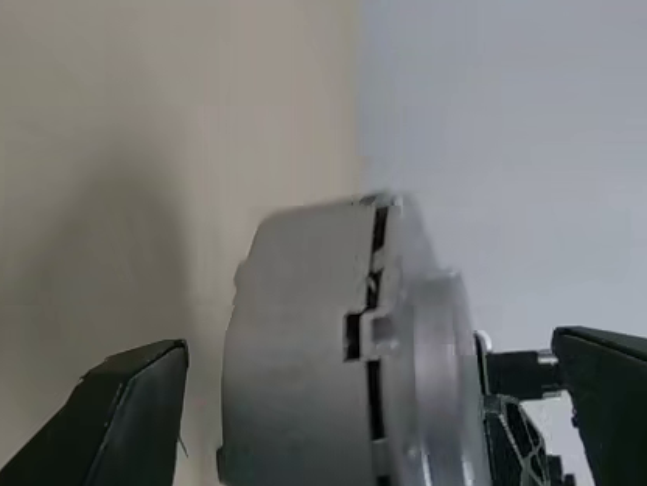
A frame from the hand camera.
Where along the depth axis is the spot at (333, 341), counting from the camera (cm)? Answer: ~9.3 cm
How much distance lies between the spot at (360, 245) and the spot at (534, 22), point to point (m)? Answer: ~0.875 m
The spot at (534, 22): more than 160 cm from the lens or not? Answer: nope
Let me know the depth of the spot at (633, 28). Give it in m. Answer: ~0.865 m
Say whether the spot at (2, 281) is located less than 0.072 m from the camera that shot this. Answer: nope
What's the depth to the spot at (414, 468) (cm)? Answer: ~9.1 cm
